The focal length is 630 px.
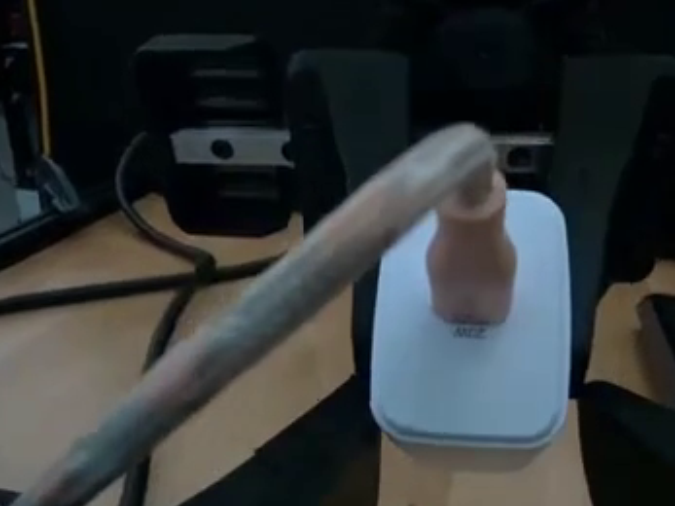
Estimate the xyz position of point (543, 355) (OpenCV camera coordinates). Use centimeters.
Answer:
(2.9, 1.4, 8.4)

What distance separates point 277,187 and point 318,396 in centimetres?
19.0

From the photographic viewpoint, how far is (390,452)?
309 mm

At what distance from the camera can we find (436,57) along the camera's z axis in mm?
167

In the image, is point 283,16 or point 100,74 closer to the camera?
point 283,16

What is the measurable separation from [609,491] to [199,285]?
0.400m

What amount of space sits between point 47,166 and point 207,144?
45.2 cm

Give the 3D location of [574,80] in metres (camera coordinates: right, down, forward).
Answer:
(0.053, -0.039, 0.138)

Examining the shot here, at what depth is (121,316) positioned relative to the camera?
0.430 m

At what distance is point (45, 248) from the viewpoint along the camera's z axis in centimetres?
52.4

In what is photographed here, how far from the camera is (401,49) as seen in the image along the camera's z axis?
0.561ft

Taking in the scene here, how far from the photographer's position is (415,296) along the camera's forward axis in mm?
89

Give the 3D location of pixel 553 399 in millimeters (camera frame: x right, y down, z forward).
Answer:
(29, 20, 82)

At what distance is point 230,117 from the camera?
0.183 m

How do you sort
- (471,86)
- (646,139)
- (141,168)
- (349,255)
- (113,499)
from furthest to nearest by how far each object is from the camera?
1. (141,168)
2. (113,499)
3. (471,86)
4. (646,139)
5. (349,255)

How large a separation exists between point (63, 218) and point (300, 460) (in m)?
0.527

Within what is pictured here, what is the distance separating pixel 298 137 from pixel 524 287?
0.269 ft

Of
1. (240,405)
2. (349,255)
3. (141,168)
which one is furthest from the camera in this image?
(141,168)

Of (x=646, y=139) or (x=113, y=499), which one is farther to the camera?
(x=113, y=499)

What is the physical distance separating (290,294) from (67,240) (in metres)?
0.525

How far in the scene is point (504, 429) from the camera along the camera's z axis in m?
0.082

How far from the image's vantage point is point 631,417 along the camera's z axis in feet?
0.263

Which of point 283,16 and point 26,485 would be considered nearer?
point 26,485
